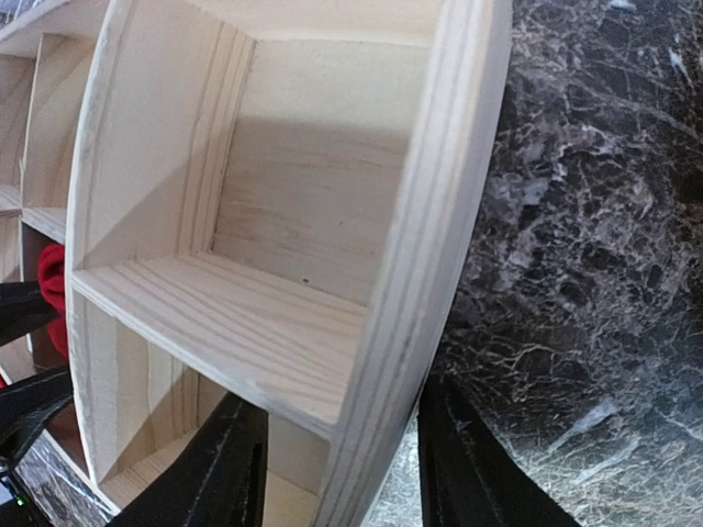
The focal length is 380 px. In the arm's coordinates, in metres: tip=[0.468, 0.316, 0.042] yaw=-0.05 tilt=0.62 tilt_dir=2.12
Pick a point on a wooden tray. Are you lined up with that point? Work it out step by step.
Wooden tray: pixel (261, 200)
Where the gripper would land, going straight down: (377, 363)
Gap right in the picture ≈ -0.036 m
Gap up in the picture ≈ 0.045 m
Picture right, in the arm's axes = (cos(yaw), sin(yaw)) = (cos(-0.05), sin(-0.05)) = (0.999, -0.050)
Picture up, in the arm's axes = (-sin(yaw), cos(yaw)) = (0.050, 0.999)
Move = gap right × picture right + gap up × picture up = -0.036 × (0.999, -0.050) + 0.045 × (0.050, 0.999) = (-0.034, 0.047) m
Goal = tip + move = (0.468, 0.316) + (-0.034, 0.047) = (0.434, 0.363) m
Distance to move = √((-0.034)² + 0.047²) = 0.058 m
Lined up (within 0.02 m)? 0.058 ≥ 0.02, so no
